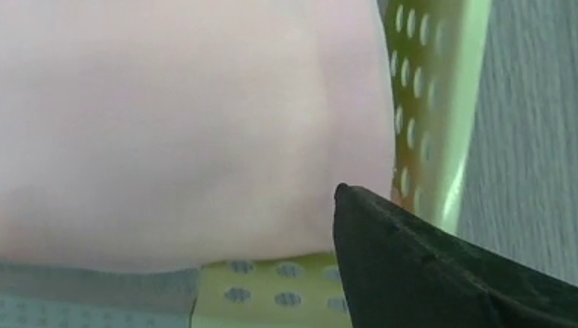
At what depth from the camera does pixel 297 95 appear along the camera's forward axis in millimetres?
180

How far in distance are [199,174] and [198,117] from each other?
1.7 centimetres

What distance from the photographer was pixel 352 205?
0.461ft

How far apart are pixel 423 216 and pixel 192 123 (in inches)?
2.58

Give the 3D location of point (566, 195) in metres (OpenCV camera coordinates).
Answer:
(0.099, 0.011, 0.259)

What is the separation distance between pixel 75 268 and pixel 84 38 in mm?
70

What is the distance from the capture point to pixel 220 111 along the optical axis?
0.180 metres

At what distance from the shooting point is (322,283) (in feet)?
0.616

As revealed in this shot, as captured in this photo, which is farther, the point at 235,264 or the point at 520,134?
the point at 520,134

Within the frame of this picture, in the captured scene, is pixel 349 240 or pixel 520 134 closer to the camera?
pixel 349 240

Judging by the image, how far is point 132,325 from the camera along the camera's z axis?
179mm

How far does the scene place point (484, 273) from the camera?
9.9 centimetres

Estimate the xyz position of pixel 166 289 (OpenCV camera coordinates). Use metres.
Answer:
(-0.035, 0.036, 0.186)

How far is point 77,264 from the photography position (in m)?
0.191

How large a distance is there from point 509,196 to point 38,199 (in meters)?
0.171

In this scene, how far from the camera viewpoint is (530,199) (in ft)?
0.852

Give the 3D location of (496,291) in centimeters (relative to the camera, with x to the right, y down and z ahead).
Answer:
(2.6, 1.6, 9.1)

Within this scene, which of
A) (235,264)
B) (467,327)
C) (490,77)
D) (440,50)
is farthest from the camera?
(490,77)

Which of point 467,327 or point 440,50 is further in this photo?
point 440,50

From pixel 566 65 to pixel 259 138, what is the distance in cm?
12.4

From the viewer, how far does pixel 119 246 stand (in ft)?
0.612

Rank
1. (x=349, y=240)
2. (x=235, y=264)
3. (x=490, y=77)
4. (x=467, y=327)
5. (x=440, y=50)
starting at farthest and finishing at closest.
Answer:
(x=490, y=77)
(x=235, y=264)
(x=440, y=50)
(x=349, y=240)
(x=467, y=327)

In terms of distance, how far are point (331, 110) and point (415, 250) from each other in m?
0.078
